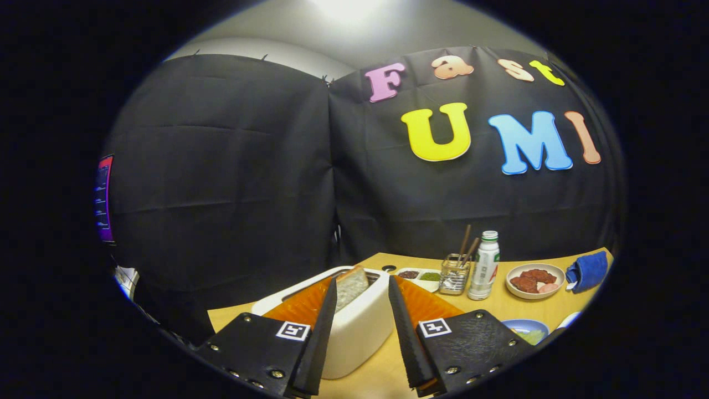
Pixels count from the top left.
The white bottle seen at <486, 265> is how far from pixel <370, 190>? About 27.1 inches
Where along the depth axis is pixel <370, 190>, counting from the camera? About 36.0 inches
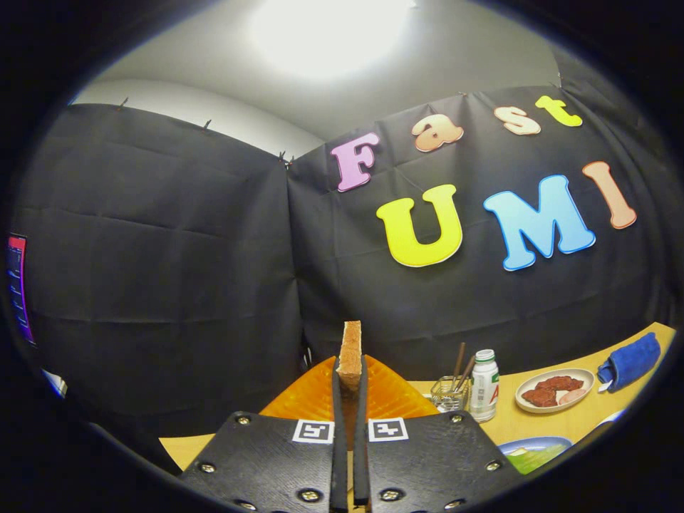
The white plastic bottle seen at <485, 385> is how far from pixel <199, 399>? About 33.1 inches
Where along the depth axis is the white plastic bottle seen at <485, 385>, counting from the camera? About 11.7 inches
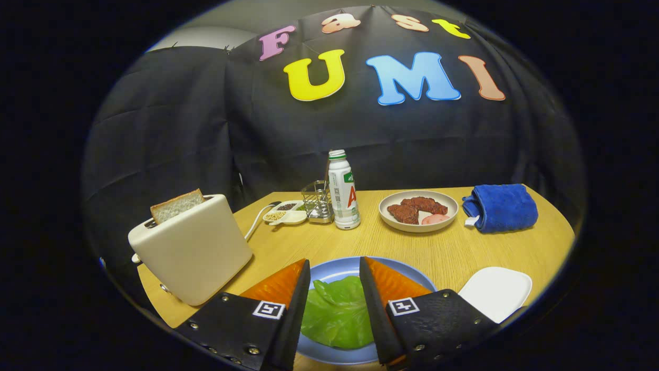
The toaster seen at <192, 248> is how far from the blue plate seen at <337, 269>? About 9.1 inches
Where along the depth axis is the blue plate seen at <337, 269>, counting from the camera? About 9.3 inches
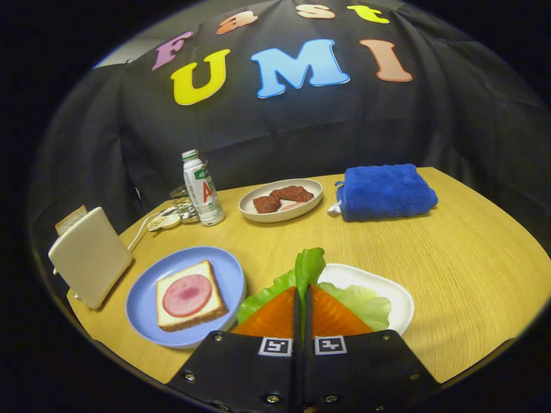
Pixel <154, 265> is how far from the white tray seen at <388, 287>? About 13.4 inches
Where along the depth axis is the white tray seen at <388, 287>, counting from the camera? About 6.1 inches
